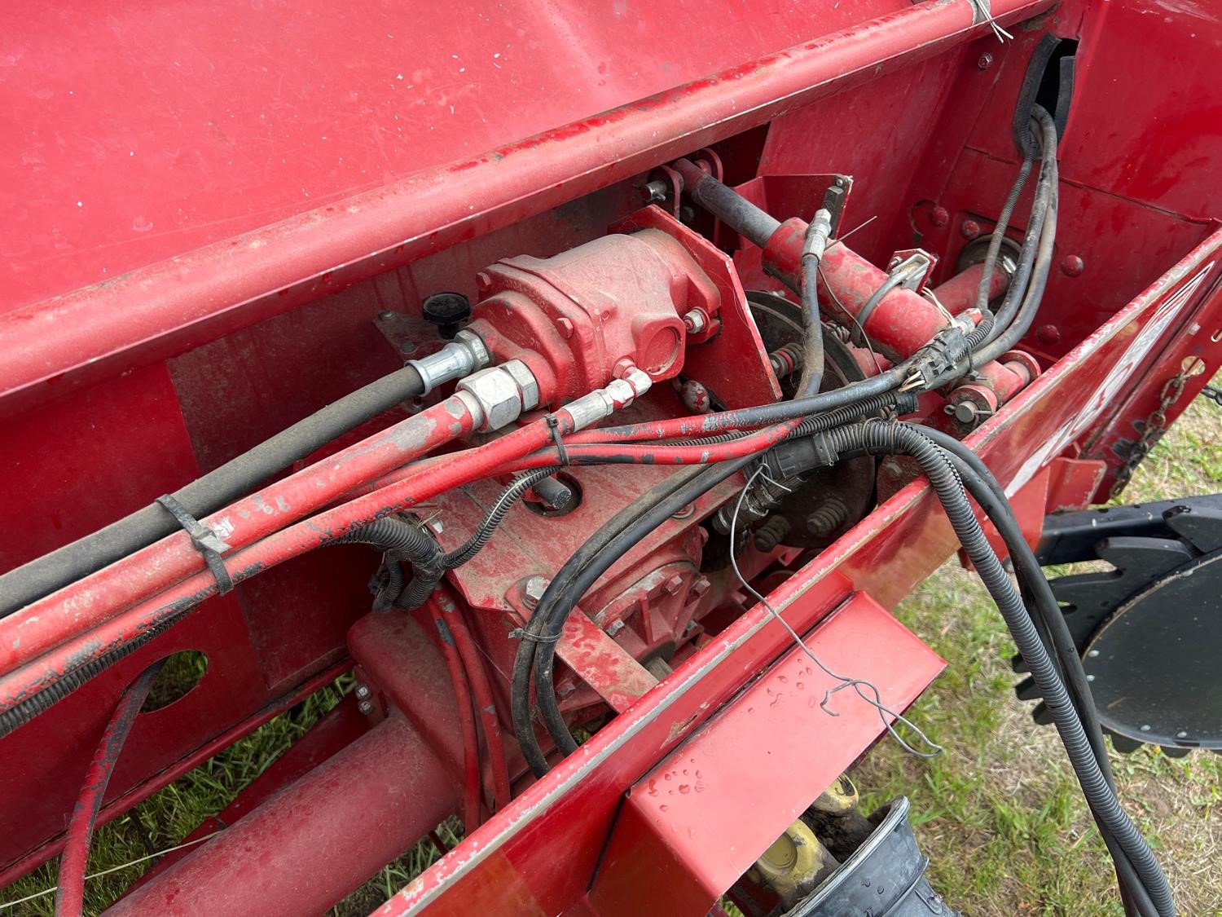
Grasp planning: width of the silver hose fitting located at (x=608, y=398)? Answer: 2.0 cm
What would a ruler say the silver hose fitting located at (x=608, y=398) is, lengthwise? Answer: 6.4 cm
What's the depth to the cable clamp located at (x=202, y=542)? Answer: 66.7 cm
Compute the depth of the silver hose fitting located at (x=608, y=398) in camera coordinates. Answer: 84.0 cm
